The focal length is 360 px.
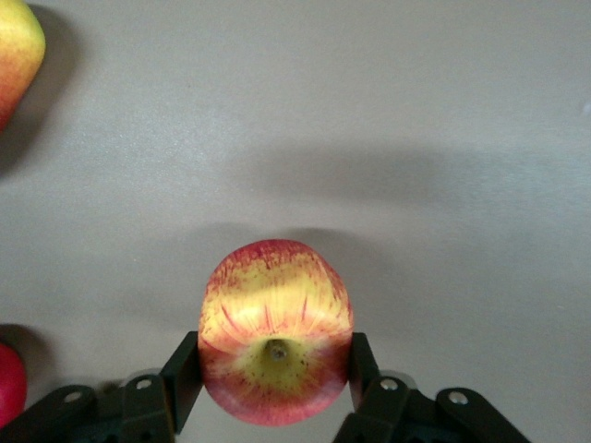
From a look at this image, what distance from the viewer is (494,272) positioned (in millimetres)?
224

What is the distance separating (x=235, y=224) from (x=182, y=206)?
0.110 ft

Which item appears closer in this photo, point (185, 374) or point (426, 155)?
point (185, 374)

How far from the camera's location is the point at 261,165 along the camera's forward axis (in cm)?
21.0

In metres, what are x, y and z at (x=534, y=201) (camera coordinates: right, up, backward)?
(0.144, 0.015, -0.217)

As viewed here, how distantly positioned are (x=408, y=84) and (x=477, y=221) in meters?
0.09

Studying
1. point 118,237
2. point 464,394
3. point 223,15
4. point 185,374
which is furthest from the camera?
point 118,237

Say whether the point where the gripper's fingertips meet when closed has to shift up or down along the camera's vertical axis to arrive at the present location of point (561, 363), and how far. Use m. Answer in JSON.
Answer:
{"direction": "down", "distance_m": 0.030}

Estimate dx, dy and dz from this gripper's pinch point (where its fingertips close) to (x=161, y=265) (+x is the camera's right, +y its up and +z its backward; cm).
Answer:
(-7.4, 3.8, -5.5)

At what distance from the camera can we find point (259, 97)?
0.20m

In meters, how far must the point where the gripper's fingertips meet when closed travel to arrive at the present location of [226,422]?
0.11

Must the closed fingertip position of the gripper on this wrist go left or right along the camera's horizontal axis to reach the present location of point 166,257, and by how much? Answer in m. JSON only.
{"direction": "left", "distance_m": 0.070}

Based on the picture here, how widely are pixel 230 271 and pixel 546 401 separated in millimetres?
240

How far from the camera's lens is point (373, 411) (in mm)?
96

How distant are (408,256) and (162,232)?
0.15m

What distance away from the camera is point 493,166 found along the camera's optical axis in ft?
0.70

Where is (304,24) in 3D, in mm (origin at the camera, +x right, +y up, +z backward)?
(3, 111, -197)

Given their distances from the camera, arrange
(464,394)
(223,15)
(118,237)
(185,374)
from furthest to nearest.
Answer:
(118,237) > (223,15) > (185,374) > (464,394)

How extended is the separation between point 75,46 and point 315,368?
0.692 ft

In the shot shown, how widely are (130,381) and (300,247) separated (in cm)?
8.5

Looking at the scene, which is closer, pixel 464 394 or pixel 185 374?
pixel 464 394

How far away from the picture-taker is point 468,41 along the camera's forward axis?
0.656 feet

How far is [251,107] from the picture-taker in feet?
0.67

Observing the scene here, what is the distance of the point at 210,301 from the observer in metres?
0.14

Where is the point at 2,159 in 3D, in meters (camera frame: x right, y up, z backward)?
(-0.173, 0.039, -0.207)

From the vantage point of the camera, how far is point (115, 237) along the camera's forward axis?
21.6cm

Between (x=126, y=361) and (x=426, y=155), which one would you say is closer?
(x=426, y=155)
